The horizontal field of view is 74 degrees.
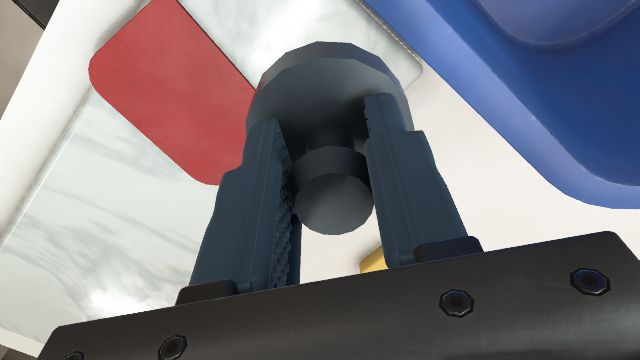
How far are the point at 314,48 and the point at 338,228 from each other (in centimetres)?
6.5

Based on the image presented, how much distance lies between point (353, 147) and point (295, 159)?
2.3cm

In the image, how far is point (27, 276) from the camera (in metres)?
0.496

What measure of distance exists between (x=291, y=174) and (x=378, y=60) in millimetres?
58

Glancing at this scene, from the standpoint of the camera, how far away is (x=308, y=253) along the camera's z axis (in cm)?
51.9

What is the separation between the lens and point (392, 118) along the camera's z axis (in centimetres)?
12.5

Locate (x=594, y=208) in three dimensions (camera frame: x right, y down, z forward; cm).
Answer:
(31.4, 3.3, 48.4)

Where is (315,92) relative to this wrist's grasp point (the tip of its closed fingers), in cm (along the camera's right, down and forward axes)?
(-0.5, -1.6, -0.7)

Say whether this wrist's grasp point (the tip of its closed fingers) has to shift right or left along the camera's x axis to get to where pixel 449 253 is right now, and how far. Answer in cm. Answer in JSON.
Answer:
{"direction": "right", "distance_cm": 2.1}

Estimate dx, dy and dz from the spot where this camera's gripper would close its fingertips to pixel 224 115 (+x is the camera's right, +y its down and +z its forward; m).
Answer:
(-0.088, -0.043, 0.221)

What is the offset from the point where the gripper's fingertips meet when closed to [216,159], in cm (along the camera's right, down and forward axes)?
(-10.1, -0.5, 24.8)

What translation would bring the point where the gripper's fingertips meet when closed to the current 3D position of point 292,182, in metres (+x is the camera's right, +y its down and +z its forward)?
(-0.011, 0.015, -0.024)

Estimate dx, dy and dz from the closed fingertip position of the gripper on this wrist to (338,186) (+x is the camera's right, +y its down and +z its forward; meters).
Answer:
(0.002, 0.016, -0.030)

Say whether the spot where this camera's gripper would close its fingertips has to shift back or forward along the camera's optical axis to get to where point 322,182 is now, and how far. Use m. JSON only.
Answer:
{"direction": "back", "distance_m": 0.031}

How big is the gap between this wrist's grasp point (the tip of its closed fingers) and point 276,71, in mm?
31

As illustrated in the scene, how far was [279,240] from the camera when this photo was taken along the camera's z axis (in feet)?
0.381

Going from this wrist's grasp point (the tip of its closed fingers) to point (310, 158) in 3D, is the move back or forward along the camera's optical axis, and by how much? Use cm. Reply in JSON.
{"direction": "back", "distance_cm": 2.7}

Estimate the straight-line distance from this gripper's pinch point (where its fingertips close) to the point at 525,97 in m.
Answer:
0.134

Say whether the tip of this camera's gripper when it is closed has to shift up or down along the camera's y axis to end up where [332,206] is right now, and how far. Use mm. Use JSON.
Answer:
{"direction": "down", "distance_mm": 22}

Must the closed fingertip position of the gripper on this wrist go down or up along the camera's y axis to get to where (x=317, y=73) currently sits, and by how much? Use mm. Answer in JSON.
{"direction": "up", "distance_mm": 22}
